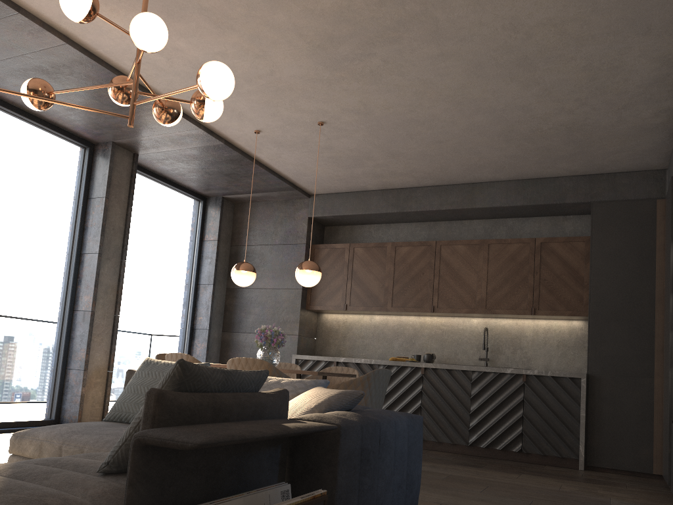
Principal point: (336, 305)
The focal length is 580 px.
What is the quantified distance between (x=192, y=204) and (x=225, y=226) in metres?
0.52

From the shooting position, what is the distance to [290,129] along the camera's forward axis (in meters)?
5.58

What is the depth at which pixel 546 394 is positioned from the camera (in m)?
5.97

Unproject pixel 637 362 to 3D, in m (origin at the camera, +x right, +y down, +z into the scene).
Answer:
(2.96, 0.56, 5.71)

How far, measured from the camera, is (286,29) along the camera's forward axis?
3.95 m

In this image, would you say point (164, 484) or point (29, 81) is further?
point (29, 81)

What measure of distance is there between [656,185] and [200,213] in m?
5.46

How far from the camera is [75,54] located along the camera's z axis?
4385mm

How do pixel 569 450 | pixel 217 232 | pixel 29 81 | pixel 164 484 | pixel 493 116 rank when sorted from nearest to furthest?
pixel 164 484, pixel 29 81, pixel 493 116, pixel 569 450, pixel 217 232

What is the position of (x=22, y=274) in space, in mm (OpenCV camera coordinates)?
(-3000, -298, 5537)

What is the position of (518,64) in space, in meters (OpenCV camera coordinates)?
(1.31, -1.72, 4.15)

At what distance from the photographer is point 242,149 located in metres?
6.20

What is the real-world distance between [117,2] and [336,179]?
3486 mm

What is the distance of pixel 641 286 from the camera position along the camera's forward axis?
5.78 meters

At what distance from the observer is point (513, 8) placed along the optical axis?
11.6 ft

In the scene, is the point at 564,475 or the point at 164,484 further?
the point at 564,475

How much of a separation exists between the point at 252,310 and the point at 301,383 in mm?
4560

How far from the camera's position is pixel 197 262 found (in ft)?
25.5

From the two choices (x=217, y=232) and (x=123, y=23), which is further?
(x=217, y=232)

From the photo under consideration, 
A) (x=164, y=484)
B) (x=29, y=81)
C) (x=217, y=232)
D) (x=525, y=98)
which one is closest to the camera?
(x=164, y=484)

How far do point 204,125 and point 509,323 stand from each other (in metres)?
4.00

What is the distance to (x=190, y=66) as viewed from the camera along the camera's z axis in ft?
14.9

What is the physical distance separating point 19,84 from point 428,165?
12.9ft
